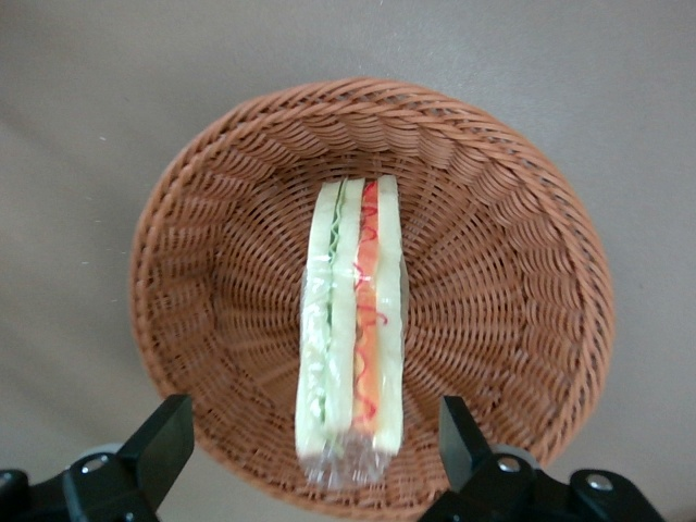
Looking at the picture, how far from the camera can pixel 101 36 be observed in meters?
0.273

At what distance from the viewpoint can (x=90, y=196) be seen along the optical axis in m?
0.311

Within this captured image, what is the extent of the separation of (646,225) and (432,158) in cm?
14.4

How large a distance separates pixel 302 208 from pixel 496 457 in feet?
0.662

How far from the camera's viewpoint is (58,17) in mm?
274

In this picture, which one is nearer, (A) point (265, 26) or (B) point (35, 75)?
(A) point (265, 26)

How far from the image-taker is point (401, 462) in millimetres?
313

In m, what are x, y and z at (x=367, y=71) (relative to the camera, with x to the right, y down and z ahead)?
(0.010, -0.120, 0.258)

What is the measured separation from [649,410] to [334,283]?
0.851 feet

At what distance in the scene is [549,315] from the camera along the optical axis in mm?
258

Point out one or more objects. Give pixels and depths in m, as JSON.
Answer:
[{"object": "basket", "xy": [196, 218], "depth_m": 0.267}]

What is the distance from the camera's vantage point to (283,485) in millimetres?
308

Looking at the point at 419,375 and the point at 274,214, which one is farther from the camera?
the point at 419,375

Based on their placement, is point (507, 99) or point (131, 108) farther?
point (131, 108)

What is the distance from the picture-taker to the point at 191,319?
0.301m

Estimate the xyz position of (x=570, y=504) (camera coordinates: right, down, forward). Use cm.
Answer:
(5.1, 5.5, 9.6)

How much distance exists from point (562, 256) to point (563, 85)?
4.05 inches

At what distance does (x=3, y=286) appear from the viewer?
0.347 meters
